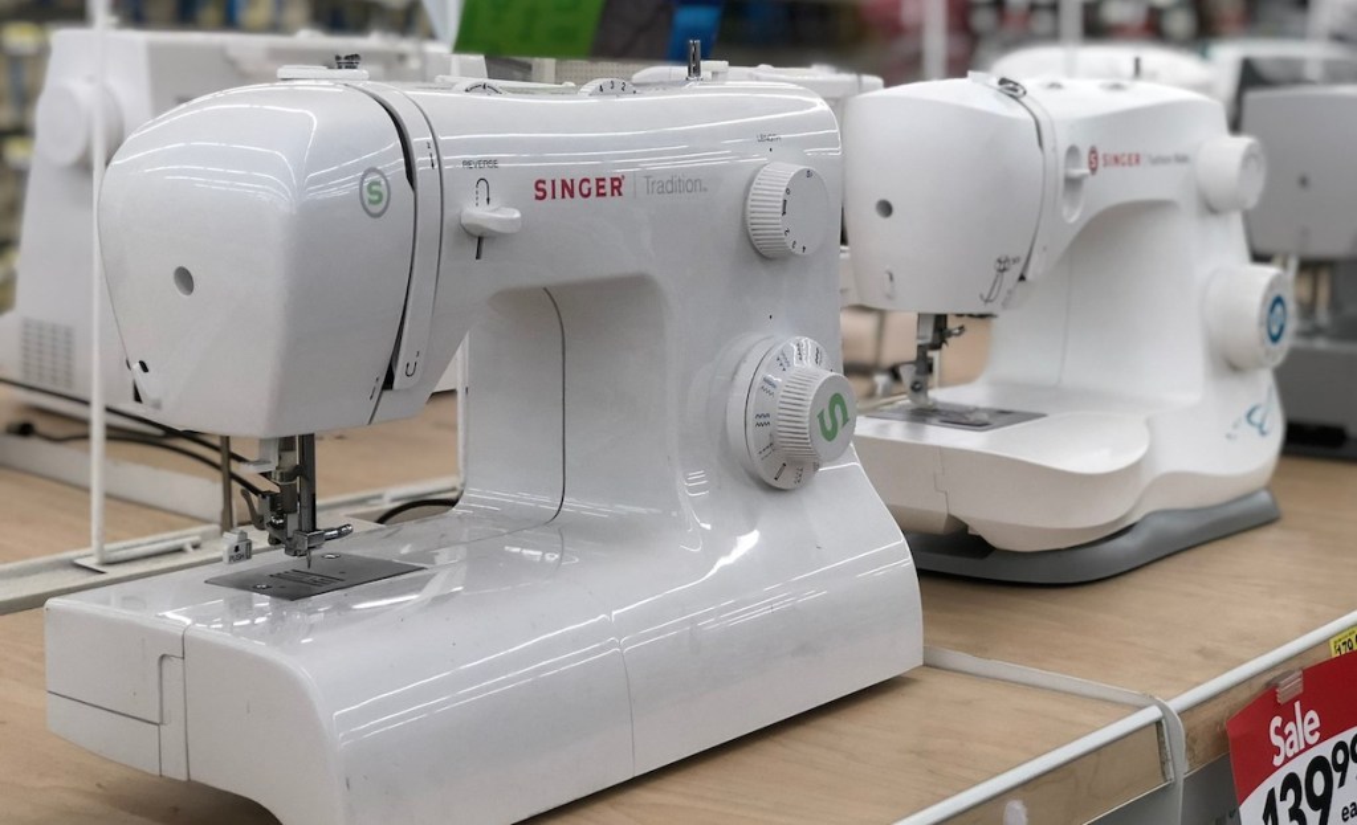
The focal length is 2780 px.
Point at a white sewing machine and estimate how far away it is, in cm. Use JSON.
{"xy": [1072, 323], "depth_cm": 161.5}
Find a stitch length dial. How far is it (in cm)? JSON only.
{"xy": [797, 413], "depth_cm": 124.9}
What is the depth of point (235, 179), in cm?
106.7
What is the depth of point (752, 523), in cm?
124.9
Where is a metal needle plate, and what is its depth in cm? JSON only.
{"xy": [314, 576], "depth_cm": 115.1}
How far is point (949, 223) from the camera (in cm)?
141.5
